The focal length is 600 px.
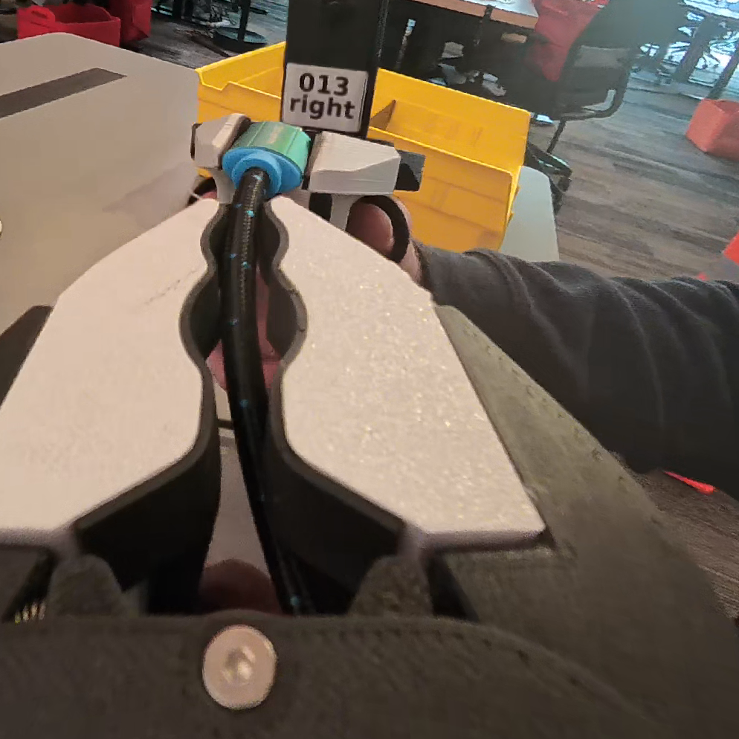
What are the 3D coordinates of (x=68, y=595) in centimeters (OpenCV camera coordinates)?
(-2.9, 2.1, 5.7)

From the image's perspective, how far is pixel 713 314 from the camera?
399 millimetres

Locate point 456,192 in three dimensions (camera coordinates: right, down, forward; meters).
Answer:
(0.067, -0.144, 0.481)

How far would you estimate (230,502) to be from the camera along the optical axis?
0.972ft

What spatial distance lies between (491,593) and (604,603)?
1.0 cm

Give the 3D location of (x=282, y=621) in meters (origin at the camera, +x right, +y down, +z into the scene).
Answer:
(-0.008, 0.021, 0.057)

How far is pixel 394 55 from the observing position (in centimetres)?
178.4

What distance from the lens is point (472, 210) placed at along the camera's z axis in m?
0.488

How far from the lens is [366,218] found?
0.709 ft

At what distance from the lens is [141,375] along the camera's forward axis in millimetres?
78

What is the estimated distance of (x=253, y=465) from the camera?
0.329 feet

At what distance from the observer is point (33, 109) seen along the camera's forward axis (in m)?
0.553

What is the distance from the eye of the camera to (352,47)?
0.260 m
